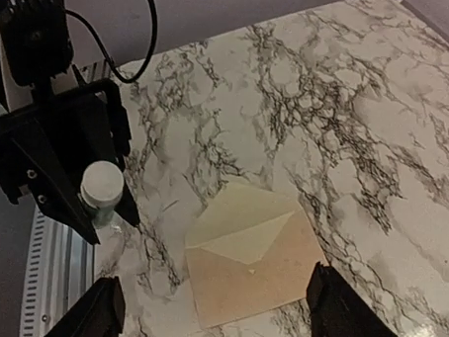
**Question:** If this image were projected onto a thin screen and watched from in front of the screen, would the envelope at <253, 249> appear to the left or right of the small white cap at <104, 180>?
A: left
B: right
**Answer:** B

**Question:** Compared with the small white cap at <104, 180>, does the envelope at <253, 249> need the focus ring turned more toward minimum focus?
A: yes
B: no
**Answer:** B

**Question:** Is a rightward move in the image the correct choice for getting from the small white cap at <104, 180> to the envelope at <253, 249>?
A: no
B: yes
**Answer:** B

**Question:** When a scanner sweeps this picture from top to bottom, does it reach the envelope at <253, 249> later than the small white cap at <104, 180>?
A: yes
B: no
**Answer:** A

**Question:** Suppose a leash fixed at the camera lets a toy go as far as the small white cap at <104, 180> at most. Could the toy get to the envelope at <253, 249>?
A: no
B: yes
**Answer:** A

